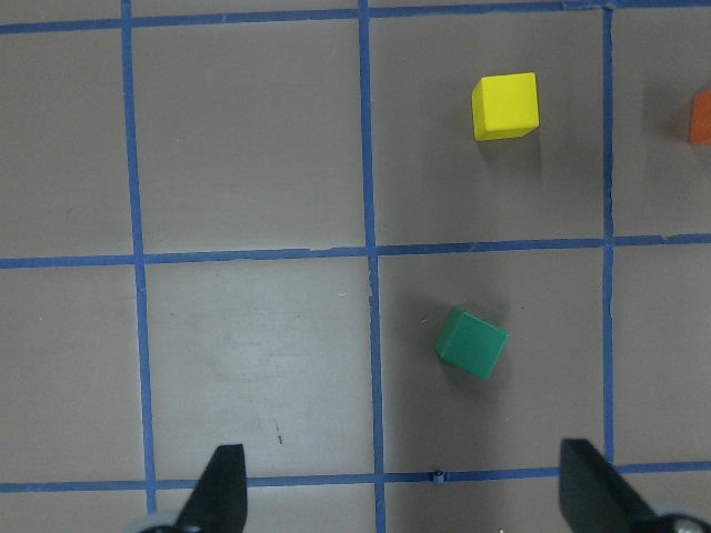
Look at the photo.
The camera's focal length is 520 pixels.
Operator: Give the depth of point (253, 201) relative to the camera. [millimetres]
Robot: 532
Operator: Give me the depth of point (51, 33). [millimetres]
Robot: 524
Operator: For this image, determine the depth of point (400, 223). [millimetres]
Robot: 531
Operator: distance from point (481, 325) to point (630, 180), in millimetres?
Robot: 221
Operator: Measure point (51, 33) to point (253, 201), straight line. [millimetres]
Robot: 268
Operator: distance from camera to point (629, 143), in millimetres?
Robot: 524
